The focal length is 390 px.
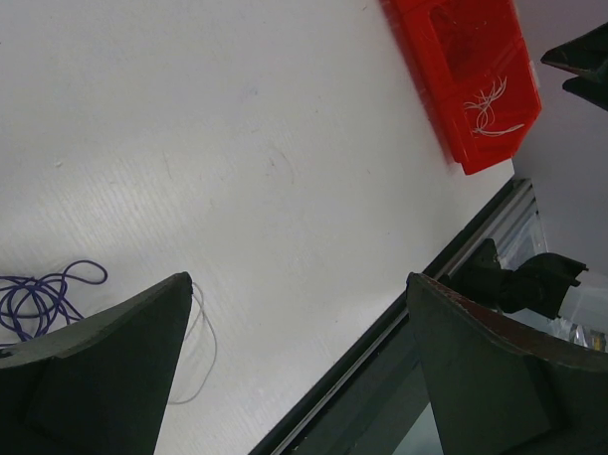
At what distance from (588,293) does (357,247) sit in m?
0.29

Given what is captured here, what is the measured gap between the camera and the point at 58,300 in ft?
0.88

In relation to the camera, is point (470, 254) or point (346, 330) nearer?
point (346, 330)

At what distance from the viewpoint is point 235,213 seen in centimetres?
36.0

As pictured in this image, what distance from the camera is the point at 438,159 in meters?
0.57

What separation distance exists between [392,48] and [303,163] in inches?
8.70

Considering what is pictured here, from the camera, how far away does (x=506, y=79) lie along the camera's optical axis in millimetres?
615

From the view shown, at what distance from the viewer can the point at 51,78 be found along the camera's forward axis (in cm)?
27.0

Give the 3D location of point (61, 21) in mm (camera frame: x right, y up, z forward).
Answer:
(-171, 145, 274)

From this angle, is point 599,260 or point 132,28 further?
point 599,260

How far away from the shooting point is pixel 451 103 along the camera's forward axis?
52.9 cm

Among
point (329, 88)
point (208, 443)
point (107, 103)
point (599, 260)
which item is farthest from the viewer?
point (599, 260)

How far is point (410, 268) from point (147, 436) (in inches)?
18.11

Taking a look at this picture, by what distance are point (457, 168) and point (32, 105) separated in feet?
1.77

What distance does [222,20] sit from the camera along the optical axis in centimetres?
35.3

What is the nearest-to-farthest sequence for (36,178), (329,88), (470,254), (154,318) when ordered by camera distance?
(154,318) < (36,178) < (329,88) < (470,254)

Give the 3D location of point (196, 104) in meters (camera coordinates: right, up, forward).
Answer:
(-0.093, 0.106, 0.337)

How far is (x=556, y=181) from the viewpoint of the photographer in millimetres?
744

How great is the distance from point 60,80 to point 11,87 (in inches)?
1.17

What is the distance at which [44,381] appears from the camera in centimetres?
6.5

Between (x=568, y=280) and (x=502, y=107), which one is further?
(x=502, y=107)

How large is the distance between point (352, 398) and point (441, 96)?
40.5 cm

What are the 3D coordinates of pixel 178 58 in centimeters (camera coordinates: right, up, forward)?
(-10.5, 14.2, 32.7)
